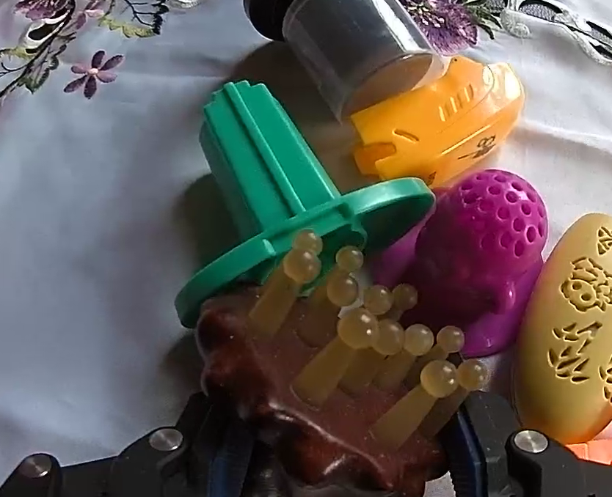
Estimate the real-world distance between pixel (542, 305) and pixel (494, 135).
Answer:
I get 6cm.
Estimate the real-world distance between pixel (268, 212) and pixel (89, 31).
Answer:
I get 17cm.
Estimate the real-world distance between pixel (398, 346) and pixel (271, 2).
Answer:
I get 13cm.
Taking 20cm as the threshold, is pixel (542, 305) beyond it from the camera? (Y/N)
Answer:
N
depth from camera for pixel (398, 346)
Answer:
8cm, roughly.
